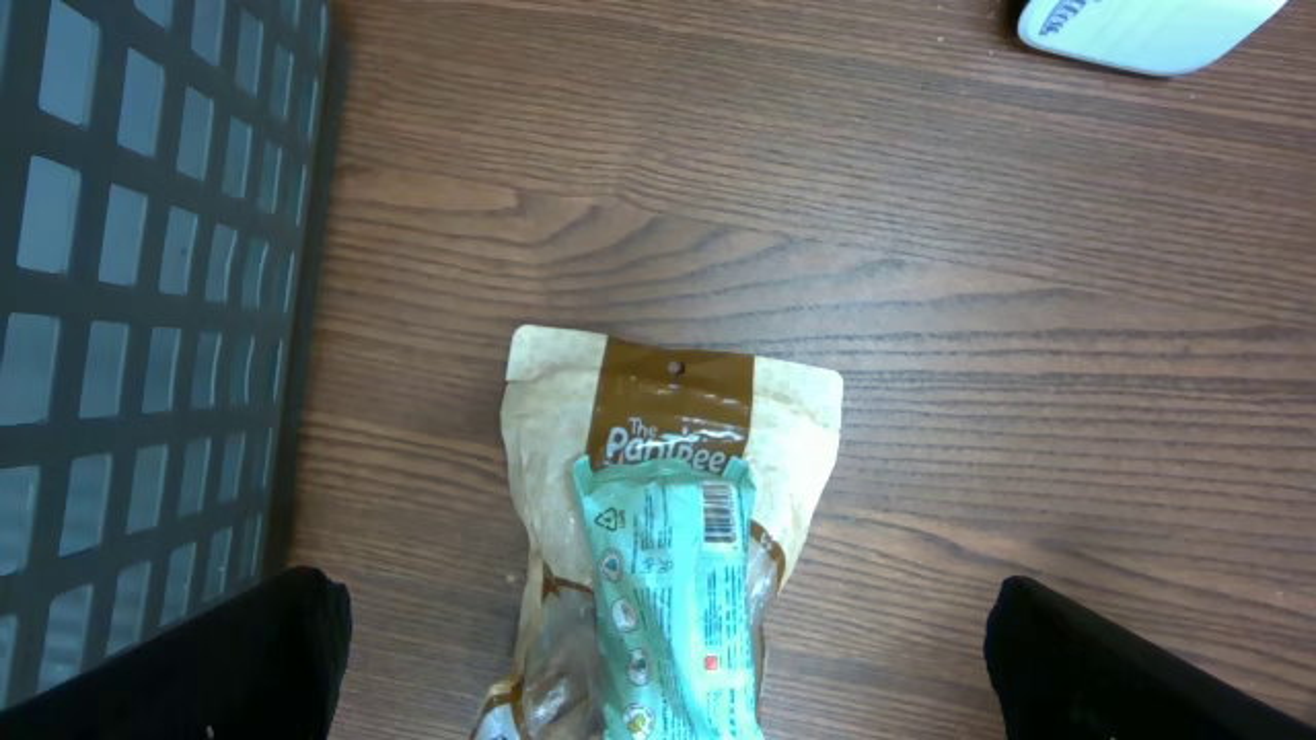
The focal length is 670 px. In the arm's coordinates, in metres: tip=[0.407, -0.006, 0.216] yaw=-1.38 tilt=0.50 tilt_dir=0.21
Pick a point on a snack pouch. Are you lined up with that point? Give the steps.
Snack pouch: at (679, 420)
Where the gripper would land: (660, 471)
Gap right in the image ≈ 0.008 m
Gap up in the image ≈ 0.021 m
Image right, in the arm's axes = (cos(yaw), sin(yaw)) = (cos(-1.38), sin(-1.38)) = (0.190, -0.982)
Image up, in the arm's axes = (-sin(yaw), cos(yaw)) = (0.982, 0.190)
Move = gap right * image right + gap up * image up = 0.008 * (0.190, -0.982) + 0.021 * (0.982, 0.190) = (0.022, -0.004) m
New position = tip + move = (0.407, -0.006) + (0.022, -0.004) = (0.429, -0.010) m
Distance to move = sqrt(0.022^2 + (-0.004)^2) = 0.022 m
Lined up (within 0.02 m)? 0.022 >= 0.02, so no
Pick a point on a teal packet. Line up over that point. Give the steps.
Teal packet: at (669, 512)
Where the gripper would land: (660, 471)
Gap right in the image ≈ 0.003 m
Gap up in the image ≈ -0.016 m
Image right, in the arm's axes = (cos(yaw), sin(yaw)) = (cos(-1.38), sin(-1.38)) = (0.190, -0.982)
Image up, in the arm's axes = (-sin(yaw), cos(yaw)) = (0.982, 0.190)
Move = gap right * image right + gap up * image up = 0.003 * (0.190, -0.982) + (-0.016) * (0.982, 0.190) = (-0.015, -0.006) m
New position = tip + move = (0.407, -0.006) + (-0.015, -0.006) = (0.392, -0.012) m
Distance to move = sqrt((-0.015)^2 + (-0.006)^2) = 0.016 m
Lined up already (within 0.02 m)? 0.016 < 0.02, so yes
